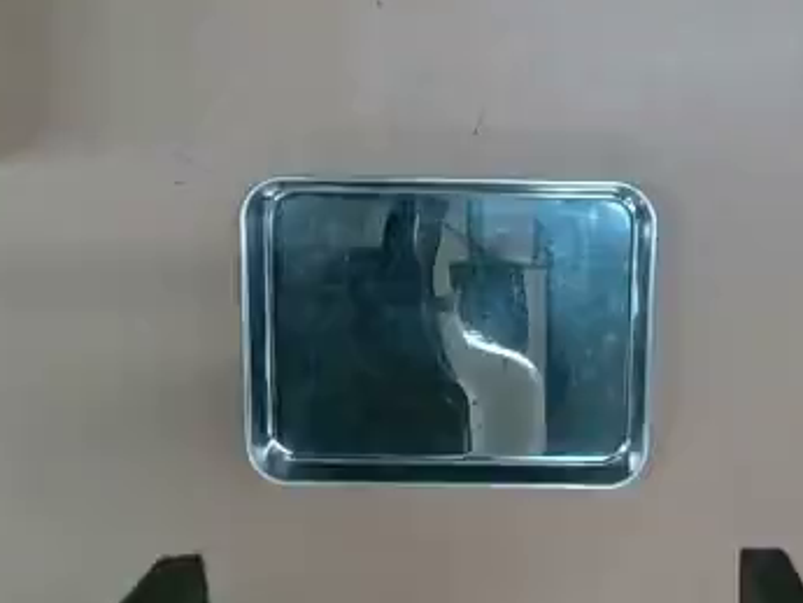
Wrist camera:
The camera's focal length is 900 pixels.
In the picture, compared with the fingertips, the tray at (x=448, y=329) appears higher.
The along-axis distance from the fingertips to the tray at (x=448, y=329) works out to 17.1 in.
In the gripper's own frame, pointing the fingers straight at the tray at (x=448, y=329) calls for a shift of 1.9 in to the left and 2.1 in down.
